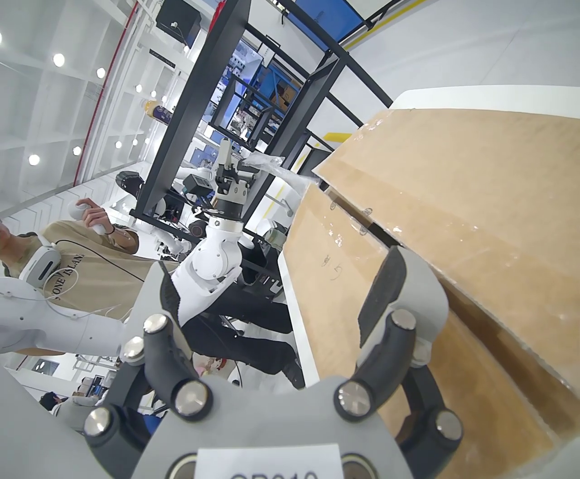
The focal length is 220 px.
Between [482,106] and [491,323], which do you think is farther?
[482,106]

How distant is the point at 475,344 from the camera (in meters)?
0.096

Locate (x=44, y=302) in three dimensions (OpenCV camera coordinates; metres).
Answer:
(-0.501, 0.129, 0.431)

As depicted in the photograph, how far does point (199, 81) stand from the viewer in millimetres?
609

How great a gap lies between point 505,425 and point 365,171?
20.3 centimetres

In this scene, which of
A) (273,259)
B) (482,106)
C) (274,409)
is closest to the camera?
(274,409)

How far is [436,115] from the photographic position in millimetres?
193

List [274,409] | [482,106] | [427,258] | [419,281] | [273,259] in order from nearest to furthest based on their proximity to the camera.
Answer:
[274,409] < [419,281] < [427,258] < [482,106] < [273,259]

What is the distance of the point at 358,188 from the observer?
0.691ft

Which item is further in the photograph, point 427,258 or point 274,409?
point 427,258

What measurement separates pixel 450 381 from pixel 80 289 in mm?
970

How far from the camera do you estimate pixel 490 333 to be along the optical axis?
0.097 m

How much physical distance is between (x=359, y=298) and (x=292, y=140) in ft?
2.161

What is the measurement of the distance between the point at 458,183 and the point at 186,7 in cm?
456.8

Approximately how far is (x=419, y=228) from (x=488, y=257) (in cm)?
4.1

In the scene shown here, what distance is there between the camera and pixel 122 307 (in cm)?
72.8

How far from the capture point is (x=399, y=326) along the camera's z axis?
0.070 m

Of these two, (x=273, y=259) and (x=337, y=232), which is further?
(x=273, y=259)

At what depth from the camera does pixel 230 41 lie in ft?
2.259

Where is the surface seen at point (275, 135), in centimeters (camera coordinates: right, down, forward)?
(-3.4, -46.4, 96.5)

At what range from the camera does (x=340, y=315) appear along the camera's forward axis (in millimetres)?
185

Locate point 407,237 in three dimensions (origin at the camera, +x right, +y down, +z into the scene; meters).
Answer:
(0.080, -0.002, 0.138)

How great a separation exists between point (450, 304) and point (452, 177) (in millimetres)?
84
